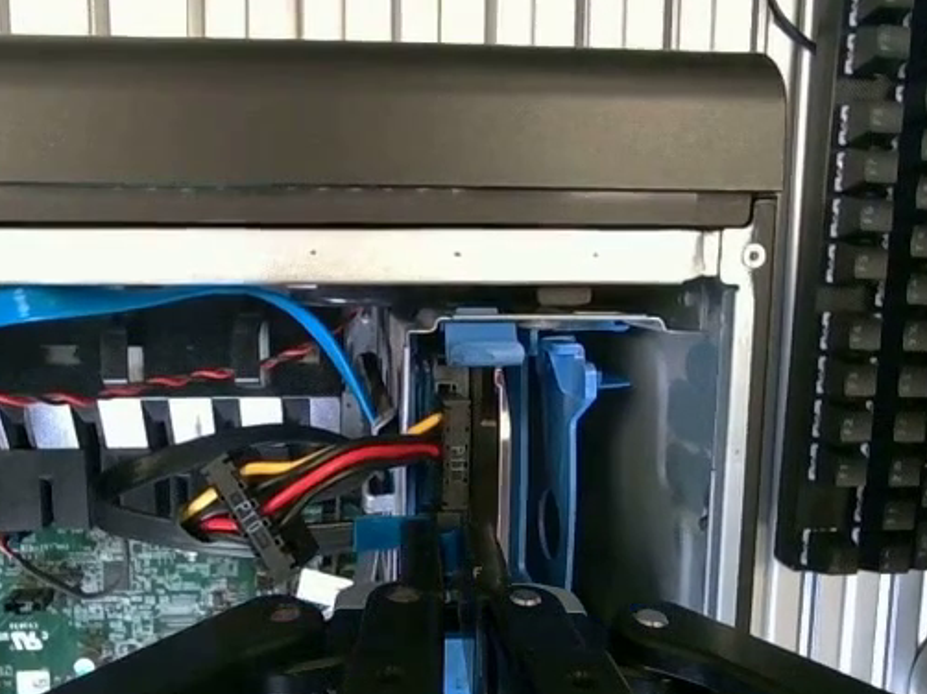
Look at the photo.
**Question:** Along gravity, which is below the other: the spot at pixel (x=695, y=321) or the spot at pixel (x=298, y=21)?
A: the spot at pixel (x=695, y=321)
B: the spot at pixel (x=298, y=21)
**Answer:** B: the spot at pixel (x=298, y=21)

